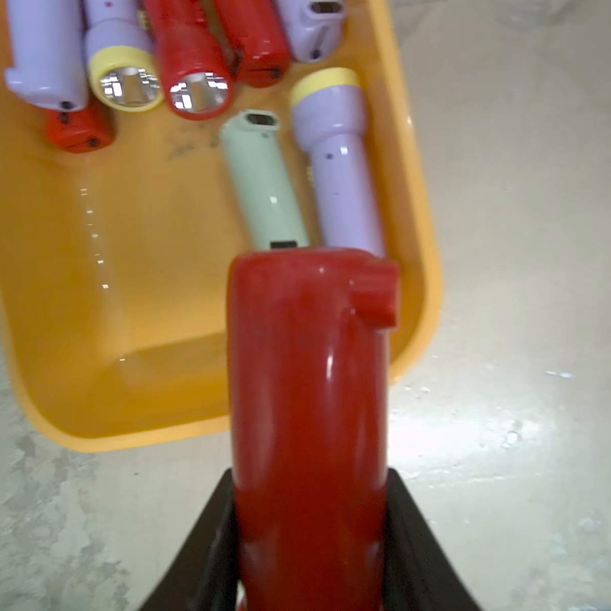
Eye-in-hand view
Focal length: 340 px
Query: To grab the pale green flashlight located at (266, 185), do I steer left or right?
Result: left
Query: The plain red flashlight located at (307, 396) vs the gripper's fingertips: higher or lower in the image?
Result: higher
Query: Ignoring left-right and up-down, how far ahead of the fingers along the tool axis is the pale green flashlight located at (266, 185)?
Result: about 5.8 in
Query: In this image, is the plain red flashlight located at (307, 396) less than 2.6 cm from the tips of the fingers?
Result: no
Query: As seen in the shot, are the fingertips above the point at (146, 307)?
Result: no
